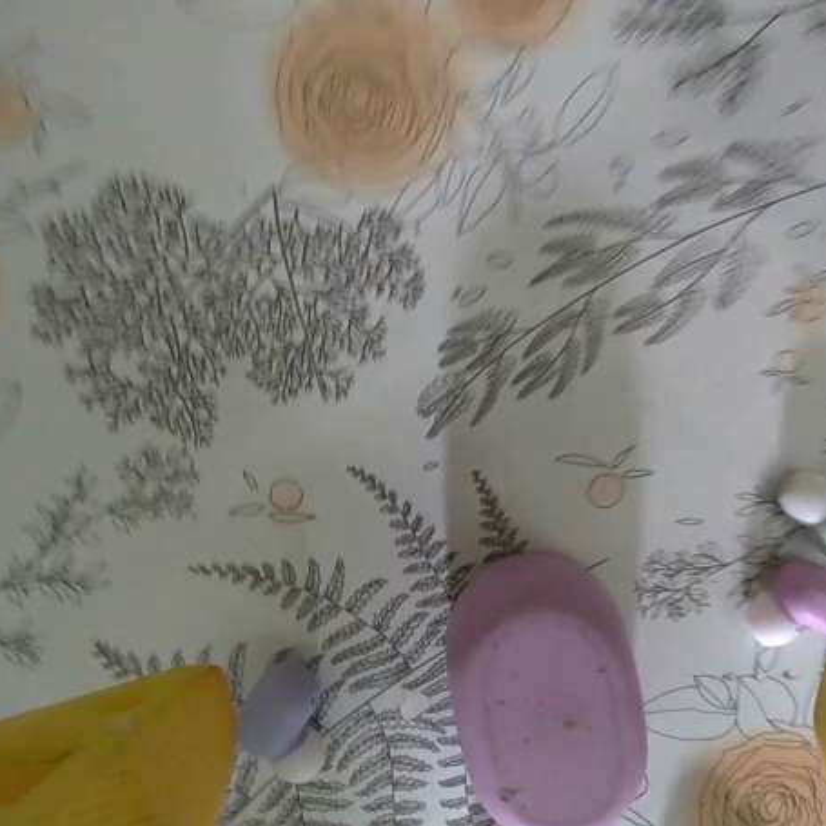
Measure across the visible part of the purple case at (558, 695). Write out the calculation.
Physical size ≈ 3.8 cm
Endpoints: (454, 716), (637, 680)
Size in pixels = √((637 - 454)² + (716 - 680)²) = 187 px
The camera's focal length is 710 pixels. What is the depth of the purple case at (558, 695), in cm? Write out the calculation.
Depth = focal length · physical size / size in pixels = 710 · 3.8 / 187 = 14.4 cm
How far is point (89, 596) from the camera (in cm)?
16.1
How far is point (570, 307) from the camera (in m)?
0.162
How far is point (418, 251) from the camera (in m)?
0.159
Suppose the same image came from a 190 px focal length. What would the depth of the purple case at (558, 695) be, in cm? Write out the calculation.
Depth = focal length · physical size / size in pixels = 190 · 3.8 / 187 = 3.9 cm
